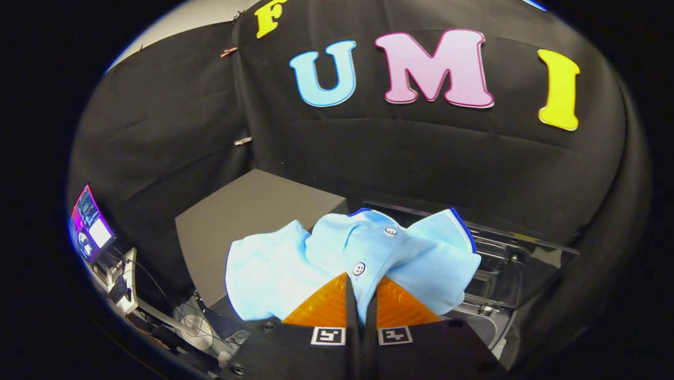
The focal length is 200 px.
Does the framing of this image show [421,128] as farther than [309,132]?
No

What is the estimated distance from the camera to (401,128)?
2.130ft

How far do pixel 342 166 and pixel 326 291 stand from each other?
839mm

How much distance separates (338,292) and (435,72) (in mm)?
685

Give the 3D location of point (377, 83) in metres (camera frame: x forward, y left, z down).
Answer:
(0.593, -0.128, -0.431)

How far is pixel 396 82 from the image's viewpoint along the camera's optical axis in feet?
1.827

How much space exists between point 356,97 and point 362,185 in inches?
17.74

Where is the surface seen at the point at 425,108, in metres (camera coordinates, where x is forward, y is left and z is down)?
(0.558, -0.284, -0.315)

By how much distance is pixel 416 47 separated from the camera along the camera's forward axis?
17.14 inches

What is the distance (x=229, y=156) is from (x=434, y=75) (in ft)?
3.855

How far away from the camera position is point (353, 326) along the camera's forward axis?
0.074m

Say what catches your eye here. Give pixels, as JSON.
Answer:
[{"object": "dark washing machine", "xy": [513, 265]}]

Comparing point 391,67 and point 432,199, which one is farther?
point 432,199

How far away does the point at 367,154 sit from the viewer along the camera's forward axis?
2.622ft

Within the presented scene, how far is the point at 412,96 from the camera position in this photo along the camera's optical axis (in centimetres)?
55.6

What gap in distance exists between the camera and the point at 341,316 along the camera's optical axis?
3.25 inches

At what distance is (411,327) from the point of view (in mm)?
62

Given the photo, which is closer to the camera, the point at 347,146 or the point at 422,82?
the point at 422,82
